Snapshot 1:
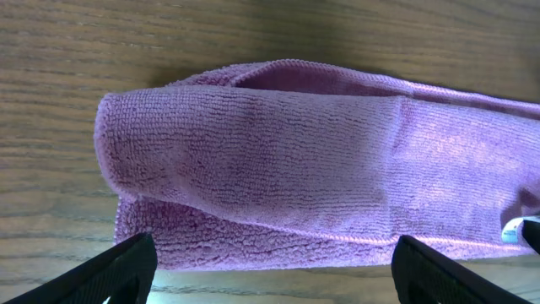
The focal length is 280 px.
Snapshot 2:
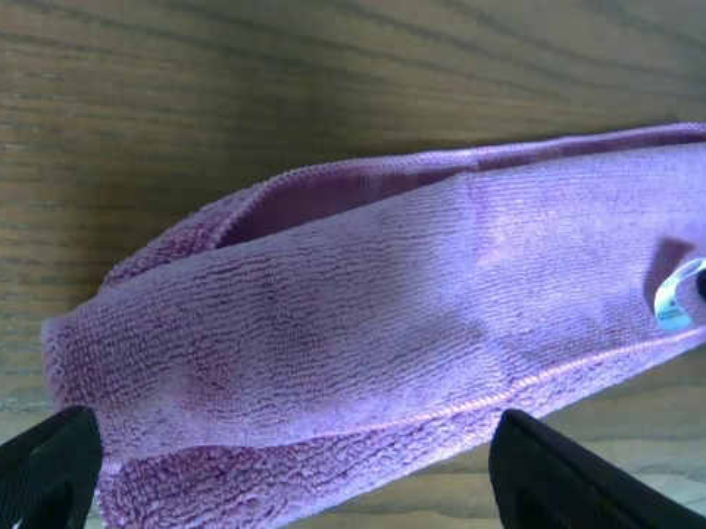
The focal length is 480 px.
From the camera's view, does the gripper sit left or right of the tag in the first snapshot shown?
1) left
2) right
1)
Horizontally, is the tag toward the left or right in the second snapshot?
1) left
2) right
2)
